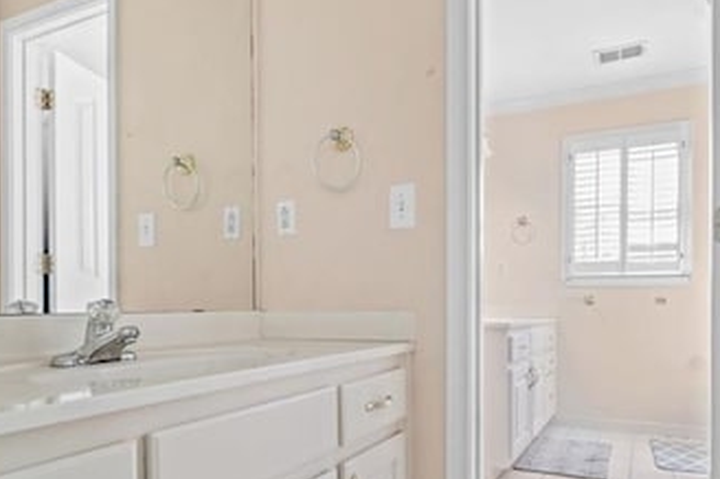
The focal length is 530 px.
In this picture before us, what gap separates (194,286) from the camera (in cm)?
155

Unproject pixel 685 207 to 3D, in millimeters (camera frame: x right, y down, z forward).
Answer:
(2280, -207, 3451)

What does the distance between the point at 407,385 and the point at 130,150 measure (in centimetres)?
93

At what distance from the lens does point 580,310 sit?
12.4 ft

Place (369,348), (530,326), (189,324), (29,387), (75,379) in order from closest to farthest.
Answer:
(29,387)
(75,379)
(369,348)
(189,324)
(530,326)

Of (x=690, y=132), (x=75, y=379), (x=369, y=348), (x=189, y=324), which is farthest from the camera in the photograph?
(x=690, y=132)

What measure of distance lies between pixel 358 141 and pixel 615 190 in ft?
9.37

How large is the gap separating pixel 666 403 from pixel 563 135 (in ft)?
6.95

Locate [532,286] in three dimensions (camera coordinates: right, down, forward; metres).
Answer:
(1.39, 0.39, 4.01)

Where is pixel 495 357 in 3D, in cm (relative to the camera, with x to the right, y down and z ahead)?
(69, 60, 252)

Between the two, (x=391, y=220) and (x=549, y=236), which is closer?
(x=391, y=220)

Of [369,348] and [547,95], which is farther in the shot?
[547,95]

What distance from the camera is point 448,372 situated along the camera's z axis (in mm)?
1350

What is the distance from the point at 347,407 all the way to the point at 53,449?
607 mm

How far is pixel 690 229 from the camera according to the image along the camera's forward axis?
135 inches

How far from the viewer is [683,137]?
350 centimetres

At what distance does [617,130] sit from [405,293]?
3.05 meters

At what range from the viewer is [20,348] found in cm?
113

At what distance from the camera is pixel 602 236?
12.3ft

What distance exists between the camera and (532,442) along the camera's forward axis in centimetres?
317

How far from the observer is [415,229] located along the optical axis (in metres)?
1.47

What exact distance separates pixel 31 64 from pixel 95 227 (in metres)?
0.35

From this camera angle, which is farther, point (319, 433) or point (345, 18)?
point (345, 18)
